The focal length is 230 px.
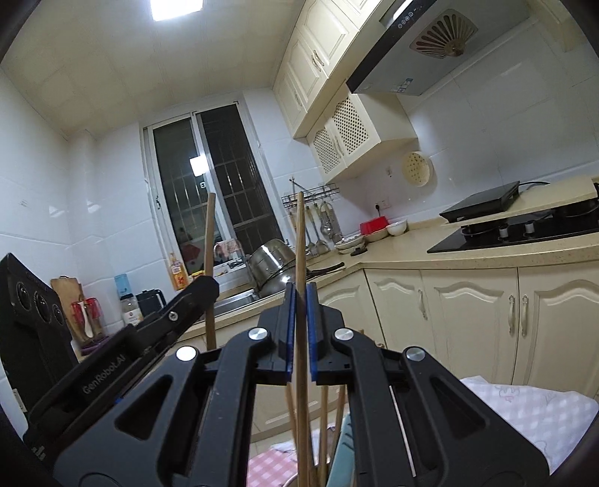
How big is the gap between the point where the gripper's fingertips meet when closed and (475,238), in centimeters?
81.9

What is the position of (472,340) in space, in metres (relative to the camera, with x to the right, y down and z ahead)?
(0.602, 0.388, 0.582)

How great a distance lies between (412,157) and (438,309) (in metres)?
0.924

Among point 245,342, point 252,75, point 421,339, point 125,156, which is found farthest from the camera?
point 252,75

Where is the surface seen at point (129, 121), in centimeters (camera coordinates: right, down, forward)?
(-143.9, -90.8, 137.4)

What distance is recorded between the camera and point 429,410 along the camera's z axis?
0.133 feet

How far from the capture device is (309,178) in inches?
69.86

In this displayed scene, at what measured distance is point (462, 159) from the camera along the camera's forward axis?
3.120 feet

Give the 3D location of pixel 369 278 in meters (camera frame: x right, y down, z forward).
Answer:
(0.346, 0.244, 1.137)

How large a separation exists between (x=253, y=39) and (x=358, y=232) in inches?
65.69

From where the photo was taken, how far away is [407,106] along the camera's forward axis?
1.149 m

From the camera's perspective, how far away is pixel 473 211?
2.047ft

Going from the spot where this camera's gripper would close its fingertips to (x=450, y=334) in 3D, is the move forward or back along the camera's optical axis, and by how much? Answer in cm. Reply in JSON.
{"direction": "forward", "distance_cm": 55.4}

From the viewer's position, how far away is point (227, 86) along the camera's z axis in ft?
5.268

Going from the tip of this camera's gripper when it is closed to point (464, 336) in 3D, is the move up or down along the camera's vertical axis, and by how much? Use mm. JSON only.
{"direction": "down", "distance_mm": 344}

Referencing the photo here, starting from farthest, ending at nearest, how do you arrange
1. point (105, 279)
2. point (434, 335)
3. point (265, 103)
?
point (265, 103)
point (105, 279)
point (434, 335)

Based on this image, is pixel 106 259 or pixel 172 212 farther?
pixel 172 212

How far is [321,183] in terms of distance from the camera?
1.794 metres

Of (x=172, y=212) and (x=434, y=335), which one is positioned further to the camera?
(x=172, y=212)

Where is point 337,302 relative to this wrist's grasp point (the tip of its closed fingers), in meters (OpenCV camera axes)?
(0.177, 0.321, 0.977)

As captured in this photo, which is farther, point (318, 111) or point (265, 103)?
point (265, 103)

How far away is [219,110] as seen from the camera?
1.713 metres

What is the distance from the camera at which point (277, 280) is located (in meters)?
1.226

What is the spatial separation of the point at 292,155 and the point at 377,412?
183.6 centimetres

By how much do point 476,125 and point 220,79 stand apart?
1786mm

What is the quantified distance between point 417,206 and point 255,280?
1.140m

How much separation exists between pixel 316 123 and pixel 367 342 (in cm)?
172.4
